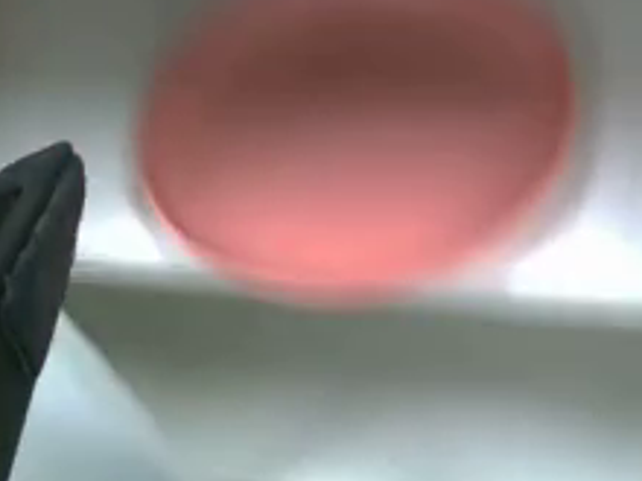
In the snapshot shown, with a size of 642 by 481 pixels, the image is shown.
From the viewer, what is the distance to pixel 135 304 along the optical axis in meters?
0.70

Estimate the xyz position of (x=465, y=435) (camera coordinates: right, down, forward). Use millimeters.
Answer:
(92, 125, 607)

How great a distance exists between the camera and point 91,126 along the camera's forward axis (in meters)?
0.42

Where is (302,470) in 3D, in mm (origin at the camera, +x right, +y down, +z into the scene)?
(-12, 148, 619)

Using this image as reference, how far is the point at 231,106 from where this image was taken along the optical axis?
38.8 centimetres

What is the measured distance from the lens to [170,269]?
38.1 centimetres

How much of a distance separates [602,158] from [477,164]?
5.0 centimetres

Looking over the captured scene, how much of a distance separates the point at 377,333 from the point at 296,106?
292mm

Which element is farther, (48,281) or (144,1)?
(144,1)

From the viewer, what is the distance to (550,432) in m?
0.60

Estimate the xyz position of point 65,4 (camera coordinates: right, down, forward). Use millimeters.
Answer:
(-122, -113, 458)

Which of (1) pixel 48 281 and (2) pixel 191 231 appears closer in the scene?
(1) pixel 48 281

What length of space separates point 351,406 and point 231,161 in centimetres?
29.7

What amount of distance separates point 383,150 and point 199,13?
12.8 centimetres

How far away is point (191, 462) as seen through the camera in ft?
2.09

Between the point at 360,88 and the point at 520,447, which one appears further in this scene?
the point at 520,447

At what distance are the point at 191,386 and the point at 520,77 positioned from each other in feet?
1.23

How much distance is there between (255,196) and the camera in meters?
0.36

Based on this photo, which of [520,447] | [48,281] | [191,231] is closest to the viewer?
[48,281]

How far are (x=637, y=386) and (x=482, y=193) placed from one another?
30.9cm

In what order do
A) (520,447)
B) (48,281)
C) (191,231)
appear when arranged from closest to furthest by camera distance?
1. (48,281)
2. (191,231)
3. (520,447)

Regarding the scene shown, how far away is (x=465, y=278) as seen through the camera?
1.101 feet

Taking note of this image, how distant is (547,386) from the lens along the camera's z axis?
1.997ft
